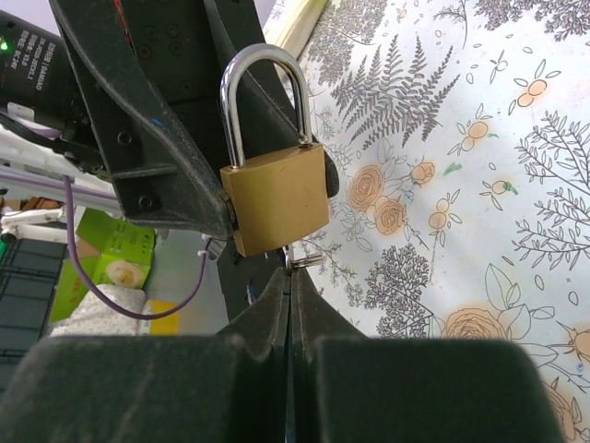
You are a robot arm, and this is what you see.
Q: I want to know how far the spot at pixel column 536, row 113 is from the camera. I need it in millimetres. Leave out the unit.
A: 196
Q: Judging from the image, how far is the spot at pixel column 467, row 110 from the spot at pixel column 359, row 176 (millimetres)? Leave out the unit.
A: 101
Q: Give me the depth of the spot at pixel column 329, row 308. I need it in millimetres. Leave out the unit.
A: 98
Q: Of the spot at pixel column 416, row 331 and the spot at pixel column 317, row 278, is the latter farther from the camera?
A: Yes.
